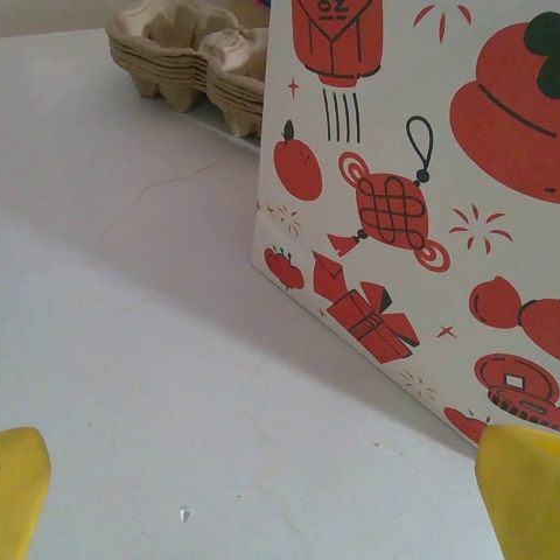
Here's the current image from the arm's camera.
Does the bag @ (441, 216) lie on the left-hand or right-hand side of the gripper? -> right
How far must I push the gripper forward so the fingertips line up with the bag @ (441, 216), in centimeters? Leave out the unit. -> 10.5
